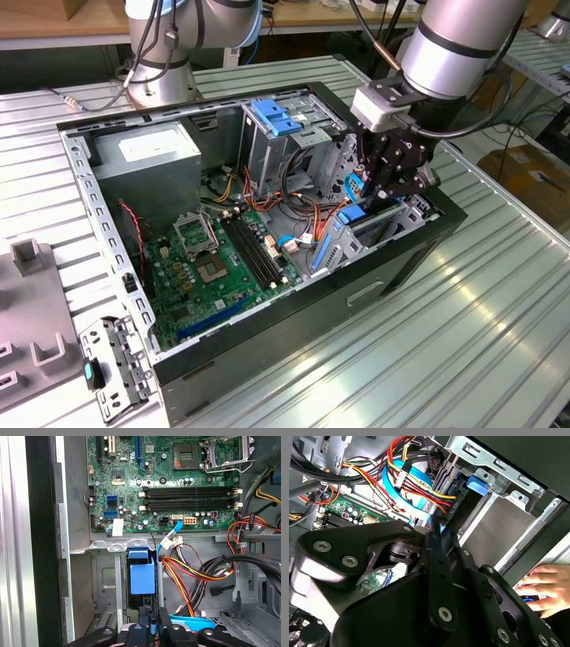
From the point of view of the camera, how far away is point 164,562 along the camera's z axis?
0.26 metres

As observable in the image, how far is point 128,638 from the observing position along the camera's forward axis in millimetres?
96

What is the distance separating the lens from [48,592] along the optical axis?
142mm

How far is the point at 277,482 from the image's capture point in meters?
0.30

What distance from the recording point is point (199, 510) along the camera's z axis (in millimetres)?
294

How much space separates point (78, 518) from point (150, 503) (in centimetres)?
11.2

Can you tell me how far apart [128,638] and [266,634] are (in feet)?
0.80

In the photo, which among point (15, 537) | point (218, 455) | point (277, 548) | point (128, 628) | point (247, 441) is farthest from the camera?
point (15, 537)

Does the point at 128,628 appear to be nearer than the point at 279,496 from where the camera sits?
Yes

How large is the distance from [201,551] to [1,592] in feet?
1.17

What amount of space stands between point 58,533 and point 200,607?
10.68 inches

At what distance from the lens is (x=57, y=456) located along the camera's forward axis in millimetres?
145

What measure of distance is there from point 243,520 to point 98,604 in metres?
0.27

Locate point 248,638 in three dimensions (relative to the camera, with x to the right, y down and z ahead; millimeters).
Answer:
(138, 123, 226)

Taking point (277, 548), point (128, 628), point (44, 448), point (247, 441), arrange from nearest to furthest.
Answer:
point (128, 628)
point (44, 448)
point (277, 548)
point (247, 441)

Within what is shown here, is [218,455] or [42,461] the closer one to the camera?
[42,461]

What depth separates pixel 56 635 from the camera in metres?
0.14

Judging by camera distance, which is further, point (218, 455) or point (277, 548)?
point (218, 455)

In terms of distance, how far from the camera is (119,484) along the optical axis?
0.965 feet

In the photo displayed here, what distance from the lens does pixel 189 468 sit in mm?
294

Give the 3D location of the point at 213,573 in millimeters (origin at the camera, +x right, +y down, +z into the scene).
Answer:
(109, 47, 269)

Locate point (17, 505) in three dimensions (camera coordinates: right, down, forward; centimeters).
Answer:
(-21.2, -6.2, 31.4)

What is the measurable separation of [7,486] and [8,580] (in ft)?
0.54
